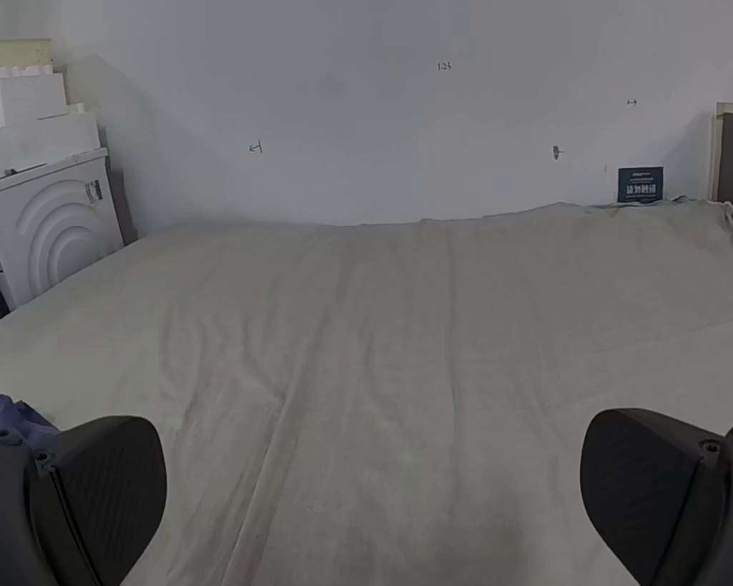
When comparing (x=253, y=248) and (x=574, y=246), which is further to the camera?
(x=253, y=248)

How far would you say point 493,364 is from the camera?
56.8 cm

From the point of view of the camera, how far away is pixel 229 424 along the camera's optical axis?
509 mm

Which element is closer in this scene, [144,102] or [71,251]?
[71,251]

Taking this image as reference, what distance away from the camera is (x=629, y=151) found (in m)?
1.076

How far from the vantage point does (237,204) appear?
1.379 metres

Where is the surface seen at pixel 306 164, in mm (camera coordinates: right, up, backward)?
(-200, 416, -1276)

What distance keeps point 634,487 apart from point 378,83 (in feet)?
4.108

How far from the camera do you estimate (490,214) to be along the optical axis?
1.250 m

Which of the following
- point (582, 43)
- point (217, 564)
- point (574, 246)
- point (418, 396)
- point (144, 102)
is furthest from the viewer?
point (144, 102)

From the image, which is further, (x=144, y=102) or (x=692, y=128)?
(x=144, y=102)

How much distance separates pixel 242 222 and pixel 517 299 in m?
1.004

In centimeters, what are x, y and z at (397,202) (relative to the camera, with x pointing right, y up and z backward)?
(10.1, 29.0, -128.2)

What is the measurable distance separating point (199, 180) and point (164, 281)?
0.583 meters

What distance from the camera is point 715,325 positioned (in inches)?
20.10

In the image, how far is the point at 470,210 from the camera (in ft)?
4.117

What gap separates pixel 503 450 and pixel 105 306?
0.863m

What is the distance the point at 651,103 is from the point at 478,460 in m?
1.239

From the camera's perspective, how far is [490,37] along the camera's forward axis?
1003 millimetres

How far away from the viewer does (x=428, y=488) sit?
15.92 inches

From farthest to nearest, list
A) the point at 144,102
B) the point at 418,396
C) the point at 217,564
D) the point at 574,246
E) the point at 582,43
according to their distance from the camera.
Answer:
1. the point at 144,102
2. the point at 582,43
3. the point at 574,246
4. the point at 418,396
5. the point at 217,564

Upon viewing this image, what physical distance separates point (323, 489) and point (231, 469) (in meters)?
0.115

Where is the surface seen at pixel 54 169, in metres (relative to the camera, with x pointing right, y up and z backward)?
(-1.019, 0.351, -1.026)
